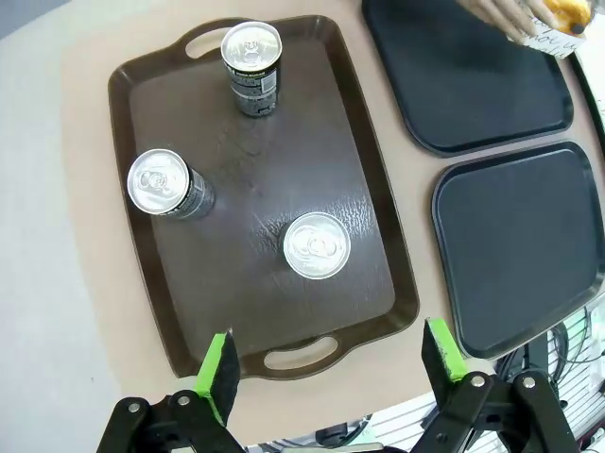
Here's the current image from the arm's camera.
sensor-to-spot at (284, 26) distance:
362 mm
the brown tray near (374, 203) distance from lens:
384 mm
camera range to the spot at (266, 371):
351 mm
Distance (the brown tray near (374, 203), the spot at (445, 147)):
122 mm
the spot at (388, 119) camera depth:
391 mm
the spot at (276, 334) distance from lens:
375 mm
